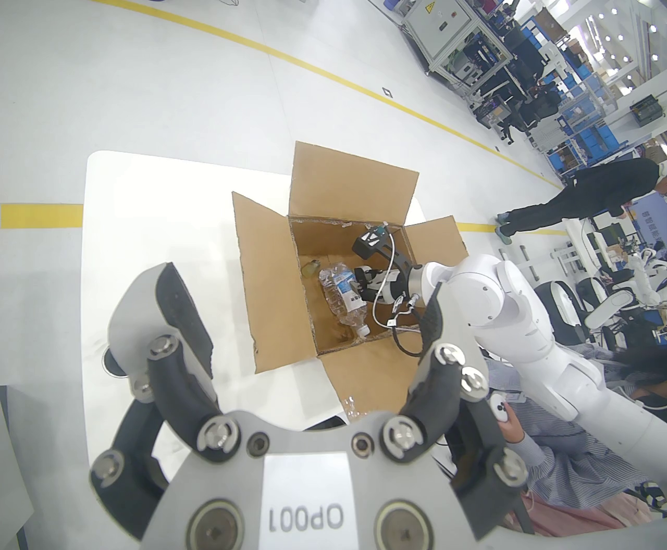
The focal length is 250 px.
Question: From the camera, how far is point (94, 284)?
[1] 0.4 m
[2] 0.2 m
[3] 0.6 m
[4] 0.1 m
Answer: 1

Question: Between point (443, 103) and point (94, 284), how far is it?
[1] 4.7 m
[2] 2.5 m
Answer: 1

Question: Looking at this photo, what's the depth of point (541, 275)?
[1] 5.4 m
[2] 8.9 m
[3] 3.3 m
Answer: 3

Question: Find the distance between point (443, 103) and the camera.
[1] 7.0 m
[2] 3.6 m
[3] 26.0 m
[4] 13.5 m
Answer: 2

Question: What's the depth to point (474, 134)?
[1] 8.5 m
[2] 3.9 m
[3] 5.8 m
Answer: 2

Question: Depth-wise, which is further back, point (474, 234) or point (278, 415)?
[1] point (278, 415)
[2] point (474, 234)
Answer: 2

